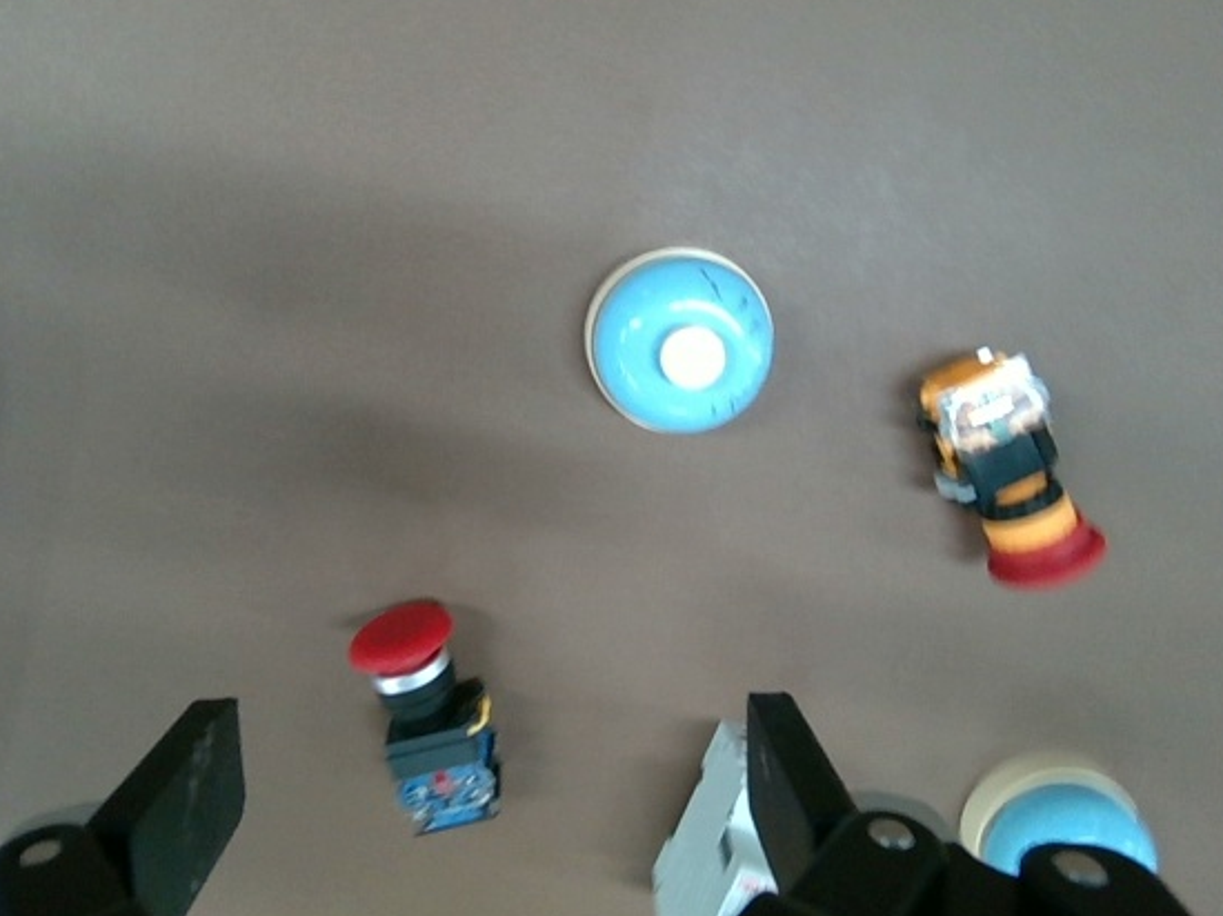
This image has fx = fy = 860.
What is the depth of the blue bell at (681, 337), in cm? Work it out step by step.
Physical size ≈ 6.0 cm
Endpoints: (614, 405), (744, 274)
Size in the image = sqrt((744 - 614)^2 + (405 - 274)^2) = 185 px
Depth = focal length * physical size / size in the image = 860 * 6.0 / 185 = 27.9 cm
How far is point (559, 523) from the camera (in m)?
0.32
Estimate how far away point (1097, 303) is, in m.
0.30
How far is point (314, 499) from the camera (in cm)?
32.1
